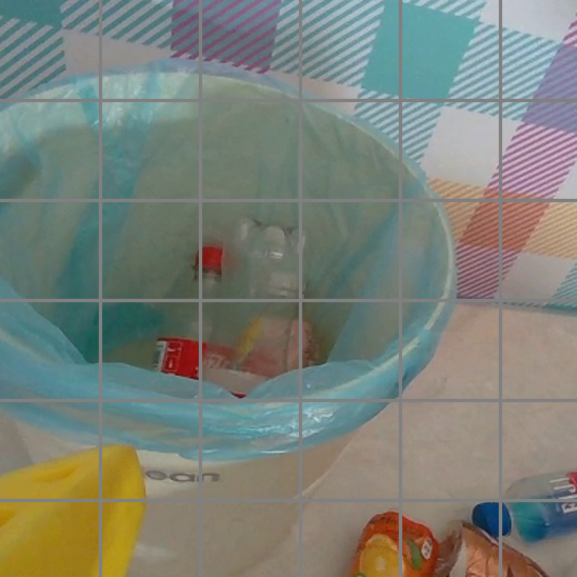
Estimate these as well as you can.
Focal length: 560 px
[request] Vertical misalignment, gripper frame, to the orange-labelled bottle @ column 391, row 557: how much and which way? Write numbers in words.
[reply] down: thirty-two centimetres
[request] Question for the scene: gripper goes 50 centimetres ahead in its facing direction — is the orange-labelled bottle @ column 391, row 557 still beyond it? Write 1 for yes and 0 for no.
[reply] 0
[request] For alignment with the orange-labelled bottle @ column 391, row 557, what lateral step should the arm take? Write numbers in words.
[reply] right: two centimetres
